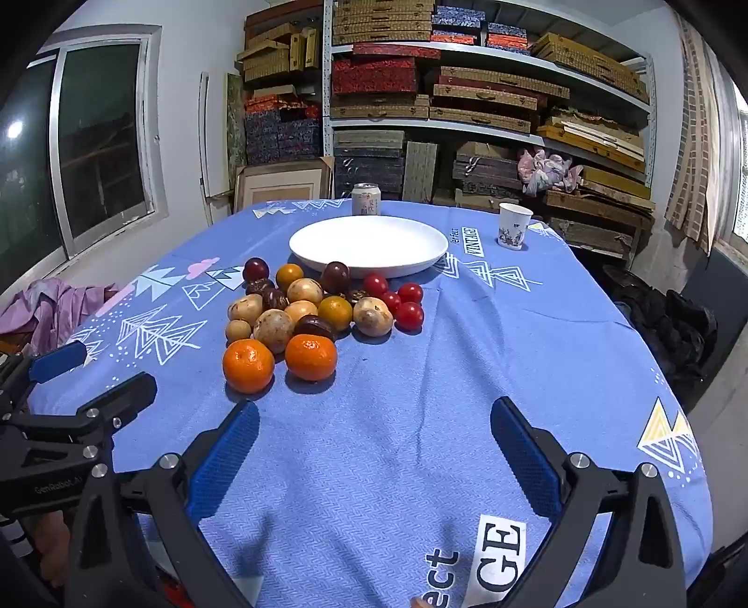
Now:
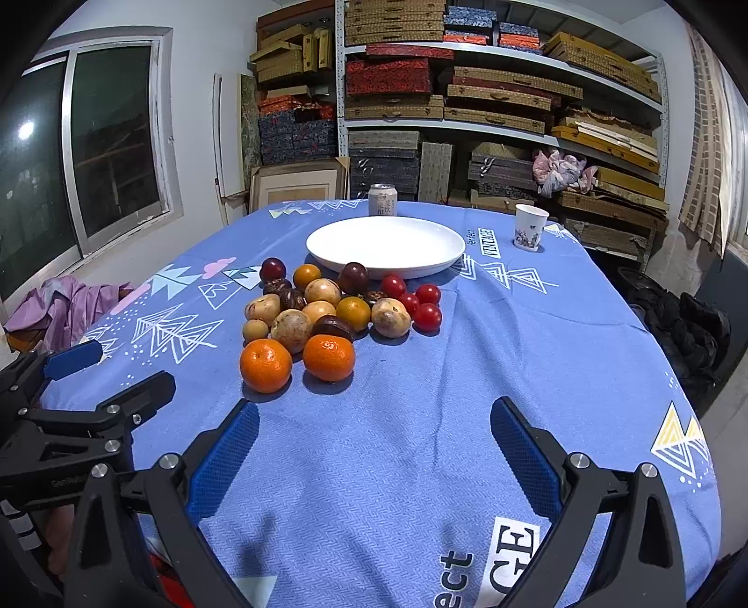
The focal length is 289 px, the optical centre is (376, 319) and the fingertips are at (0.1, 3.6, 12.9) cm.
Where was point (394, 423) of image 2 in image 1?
[377, 422]
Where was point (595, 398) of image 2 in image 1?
[580, 396]
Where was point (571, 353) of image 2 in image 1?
[555, 351]
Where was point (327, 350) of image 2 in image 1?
[308, 349]
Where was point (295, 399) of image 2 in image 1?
[278, 399]
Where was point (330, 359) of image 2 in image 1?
[312, 359]
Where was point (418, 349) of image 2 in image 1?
[400, 348]
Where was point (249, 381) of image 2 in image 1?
[232, 382]
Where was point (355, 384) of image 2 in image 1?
[337, 383]
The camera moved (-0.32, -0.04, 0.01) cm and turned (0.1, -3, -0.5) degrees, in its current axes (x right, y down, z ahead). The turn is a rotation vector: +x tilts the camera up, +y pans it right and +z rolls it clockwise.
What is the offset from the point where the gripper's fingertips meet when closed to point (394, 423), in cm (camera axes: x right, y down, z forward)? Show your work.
Same point in image 1: (377, 422)
Lens distortion: small
Without the rotation = (377, 422) rotated by (-0.1, 3, 0.5) degrees = (391, 423)
Shift in x = 391 − 394 = -3 px, too small to triangulate
Estimated depth ≈ 21.3 cm
Right of the camera ≈ 1.4 cm
Down from the camera ≈ 8.0 cm
Offset = (right, down, depth) − fingertips = (1.4, 8.0, 21.3) − (0.1, 3.6, 12.9) = (1.3, 4.4, 8.4) cm
Is that point where the fingertips would close? no
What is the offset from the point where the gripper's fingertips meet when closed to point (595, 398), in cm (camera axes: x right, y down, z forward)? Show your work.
Same point in image 1: (580, 396)
Lens distortion: too large to triangulate
Estimated depth ≈ 21.3 cm
Right of the camera ≈ 21.3 cm
Down from the camera ≈ 7.7 cm
Offset = (right, down, depth) − fingertips = (21.3, 7.7, 21.3) − (0.1, 3.6, 12.9) = (21.2, 4.1, 8.4) cm
Is that point where the fingertips would close? no
